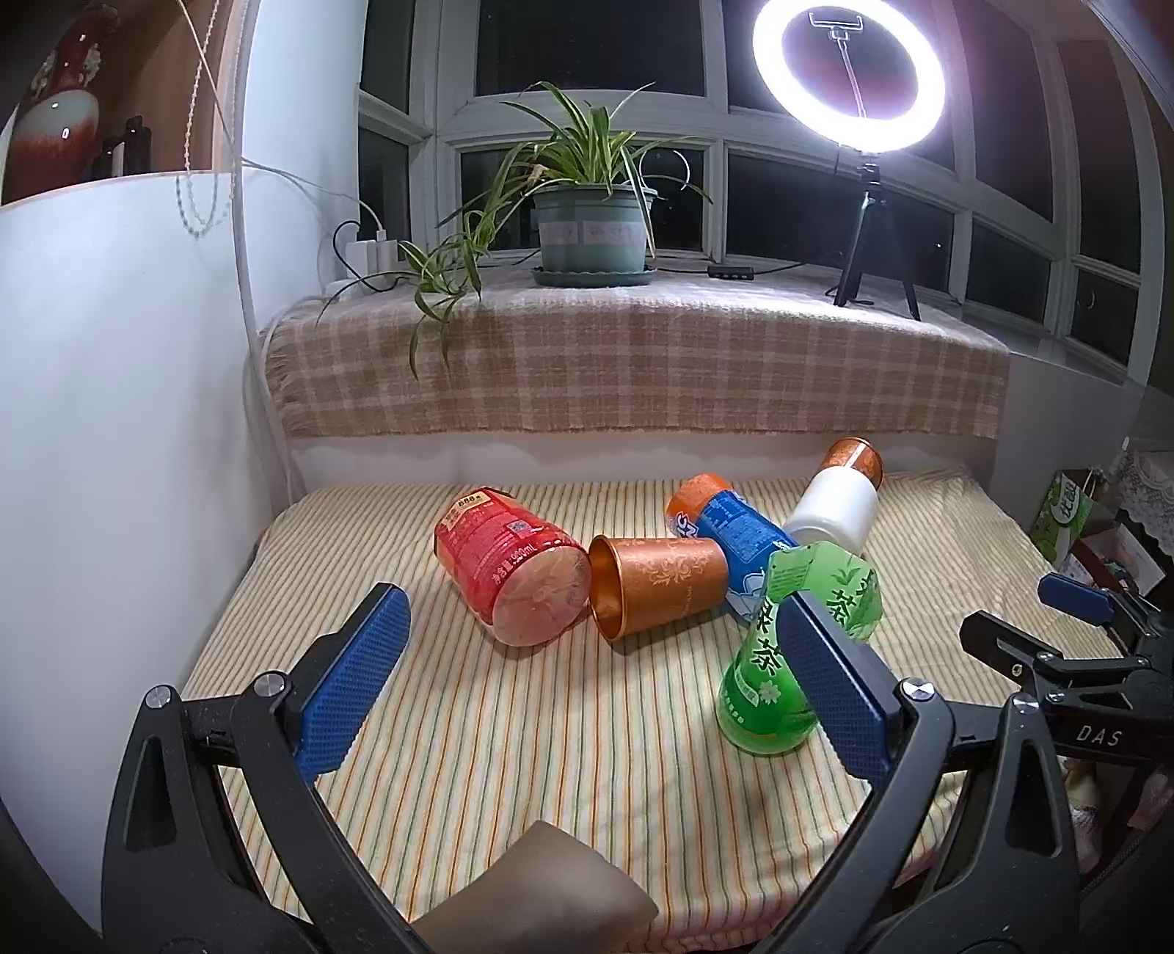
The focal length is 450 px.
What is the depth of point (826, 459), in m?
0.44
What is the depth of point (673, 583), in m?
0.28
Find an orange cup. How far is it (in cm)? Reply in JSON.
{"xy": [646, 584], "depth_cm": 27.5}
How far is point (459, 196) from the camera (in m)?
0.95
